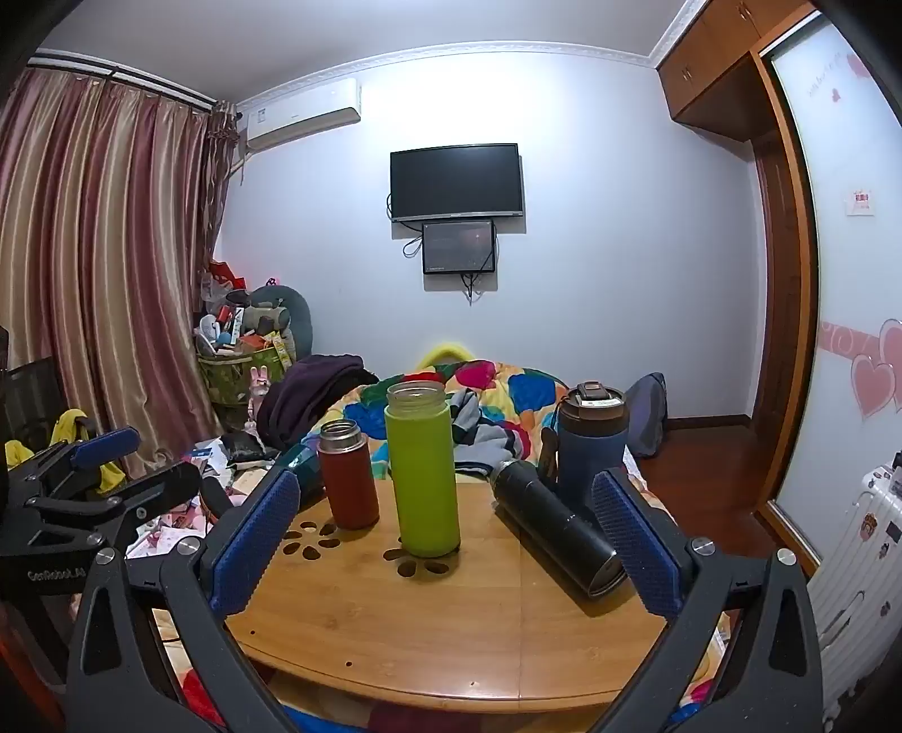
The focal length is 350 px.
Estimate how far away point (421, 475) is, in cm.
31.6
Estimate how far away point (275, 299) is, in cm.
201.1
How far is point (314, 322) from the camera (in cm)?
214.9
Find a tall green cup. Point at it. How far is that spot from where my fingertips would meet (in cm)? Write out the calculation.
Where the fingertips would meet: at (445, 471), depth ≈ 12.9 cm
Tall green cup: at (418, 416), depth ≈ 30.5 cm
Forward = object depth - fingertip depth = 30.5 - 12.9 = 17.6 cm
Right of the fingertips ≈ -2.3 cm
Down from the fingertips ≈ -0.1 cm
Total distance = sqrt(forward^2 + right^2 + down^2) = sqrt(17.6^2 + (-2.3)^2 + (-0.1)^2) = 17.7 cm
